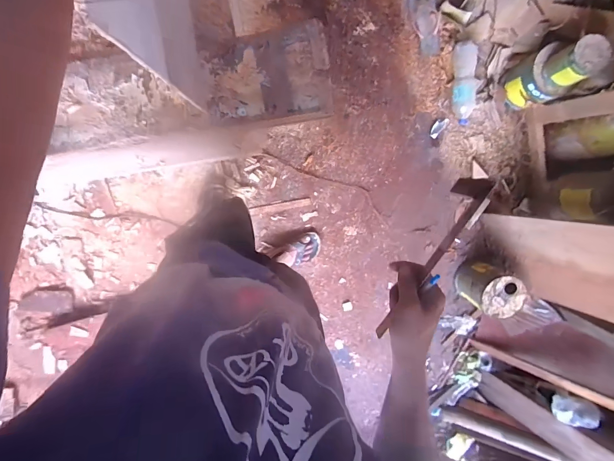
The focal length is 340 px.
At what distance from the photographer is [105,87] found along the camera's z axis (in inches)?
18.48

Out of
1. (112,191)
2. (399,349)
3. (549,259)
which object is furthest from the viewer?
(112,191)

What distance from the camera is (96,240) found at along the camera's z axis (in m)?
1.305

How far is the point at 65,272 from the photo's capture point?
4.346 ft

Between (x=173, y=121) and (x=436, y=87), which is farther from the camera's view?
(x=436, y=87)

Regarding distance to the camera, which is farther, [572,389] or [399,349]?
[572,389]

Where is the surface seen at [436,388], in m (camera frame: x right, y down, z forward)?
(0.577, 0.701, 1.496)

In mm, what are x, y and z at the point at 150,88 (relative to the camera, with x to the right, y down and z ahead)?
(-221, -200, 473)

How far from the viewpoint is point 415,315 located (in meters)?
0.419

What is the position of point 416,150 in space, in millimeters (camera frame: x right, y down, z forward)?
(423, -311, 1302)

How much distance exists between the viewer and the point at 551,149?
125.2 centimetres

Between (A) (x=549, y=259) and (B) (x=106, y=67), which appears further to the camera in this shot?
(A) (x=549, y=259)

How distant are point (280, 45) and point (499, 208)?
3.782ft

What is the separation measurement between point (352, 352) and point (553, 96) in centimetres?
120.0

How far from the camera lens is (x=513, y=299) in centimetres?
119.7

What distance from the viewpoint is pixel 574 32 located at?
0.989 metres

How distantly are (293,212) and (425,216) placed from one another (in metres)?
0.532

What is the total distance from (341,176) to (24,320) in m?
1.389

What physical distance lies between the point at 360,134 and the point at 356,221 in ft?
1.106

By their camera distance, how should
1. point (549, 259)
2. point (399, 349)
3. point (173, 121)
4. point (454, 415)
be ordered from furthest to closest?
point (454, 415) > point (549, 259) > point (173, 121) > point (399, 349)

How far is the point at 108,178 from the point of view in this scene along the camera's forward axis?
4.137 ft

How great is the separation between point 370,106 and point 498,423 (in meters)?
1.388

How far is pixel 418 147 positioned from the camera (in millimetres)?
1301
